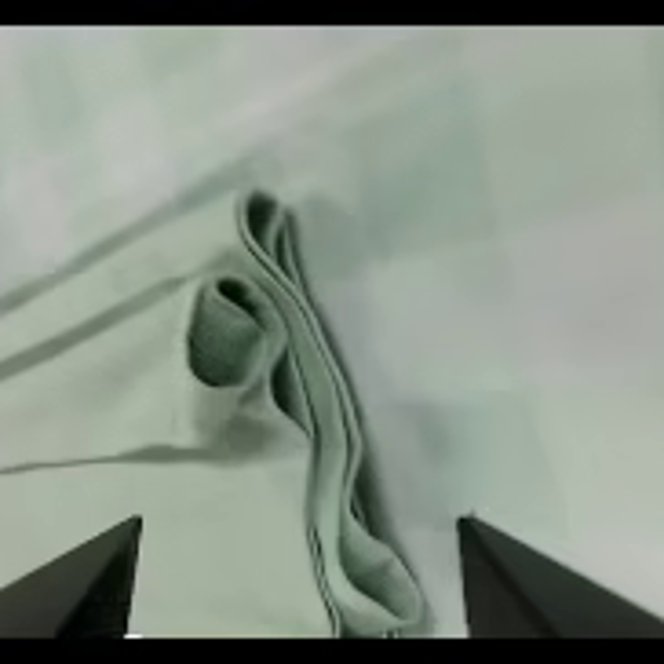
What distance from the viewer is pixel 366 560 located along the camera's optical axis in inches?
10.28

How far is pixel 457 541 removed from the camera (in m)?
0.24

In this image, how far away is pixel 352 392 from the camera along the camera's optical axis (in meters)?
0.26

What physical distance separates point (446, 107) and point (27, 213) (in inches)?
8.84

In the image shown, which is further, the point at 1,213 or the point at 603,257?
the point at 1,213

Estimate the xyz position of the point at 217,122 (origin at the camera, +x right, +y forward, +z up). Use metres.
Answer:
(-0.037, 0.268, 0.066)

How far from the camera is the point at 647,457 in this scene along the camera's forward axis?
191 millimetres

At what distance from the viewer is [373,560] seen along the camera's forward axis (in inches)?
10.23

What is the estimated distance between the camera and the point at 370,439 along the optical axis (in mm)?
254

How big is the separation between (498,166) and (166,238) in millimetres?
138

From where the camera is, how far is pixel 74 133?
32.4 cm

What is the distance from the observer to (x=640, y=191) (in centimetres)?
18.2

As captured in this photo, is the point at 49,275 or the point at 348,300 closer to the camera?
the point at 348,300

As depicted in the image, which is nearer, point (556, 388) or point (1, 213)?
point (556, 388)

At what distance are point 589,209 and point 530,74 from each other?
1.29 inches

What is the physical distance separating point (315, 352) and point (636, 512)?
0.10m

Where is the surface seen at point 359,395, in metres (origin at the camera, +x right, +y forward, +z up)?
(0.008, 0.253, -0.019)

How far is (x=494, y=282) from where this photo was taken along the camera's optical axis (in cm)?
21.0

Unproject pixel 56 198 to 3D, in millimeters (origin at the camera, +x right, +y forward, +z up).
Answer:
(-114, 346, 55)

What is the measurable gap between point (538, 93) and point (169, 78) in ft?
0.44

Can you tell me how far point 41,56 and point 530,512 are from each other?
251mm
